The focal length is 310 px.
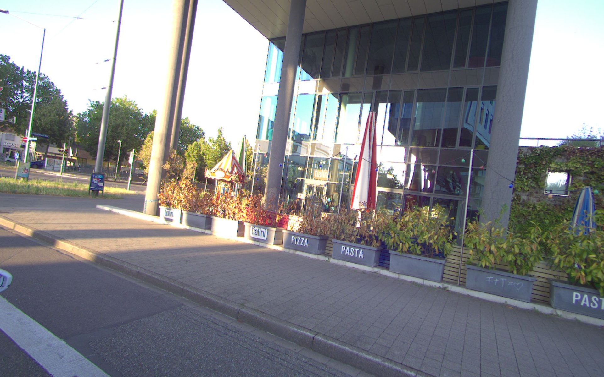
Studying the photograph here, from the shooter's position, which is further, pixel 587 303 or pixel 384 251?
pixel 384 251

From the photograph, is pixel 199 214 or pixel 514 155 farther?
pixel 199 214

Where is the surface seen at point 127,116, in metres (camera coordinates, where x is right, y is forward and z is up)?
(-37.35, 66.07, 16.48)

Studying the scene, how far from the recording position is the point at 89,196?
54.1 feet

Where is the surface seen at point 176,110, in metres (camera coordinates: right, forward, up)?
(-5.52, 13.57, 3.65)

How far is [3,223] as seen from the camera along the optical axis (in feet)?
23.8

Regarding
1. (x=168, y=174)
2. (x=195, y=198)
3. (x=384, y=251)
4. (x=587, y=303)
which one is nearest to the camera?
(x=587, y=303)

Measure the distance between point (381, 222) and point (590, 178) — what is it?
50.3 feet

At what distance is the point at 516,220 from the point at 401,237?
2034mm

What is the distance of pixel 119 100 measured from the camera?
6976 cm

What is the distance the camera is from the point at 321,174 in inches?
689

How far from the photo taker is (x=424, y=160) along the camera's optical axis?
566 inches

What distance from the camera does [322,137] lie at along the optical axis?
17042 mm

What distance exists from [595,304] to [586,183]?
47.4ft

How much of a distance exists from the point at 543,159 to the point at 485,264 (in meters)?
14.5

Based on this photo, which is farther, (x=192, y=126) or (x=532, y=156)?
(x=192, y=126)

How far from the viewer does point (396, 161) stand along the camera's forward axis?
15058mm

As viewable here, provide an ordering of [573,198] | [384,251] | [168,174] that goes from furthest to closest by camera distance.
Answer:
[573,198], [168,174], [384,251]

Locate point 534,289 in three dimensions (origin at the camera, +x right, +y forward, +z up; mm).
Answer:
(3956, 5312, -1523)

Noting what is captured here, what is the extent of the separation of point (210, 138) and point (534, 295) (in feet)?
97.2

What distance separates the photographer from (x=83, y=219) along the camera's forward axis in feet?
29.0

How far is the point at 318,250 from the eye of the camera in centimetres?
712

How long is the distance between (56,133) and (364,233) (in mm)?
59377
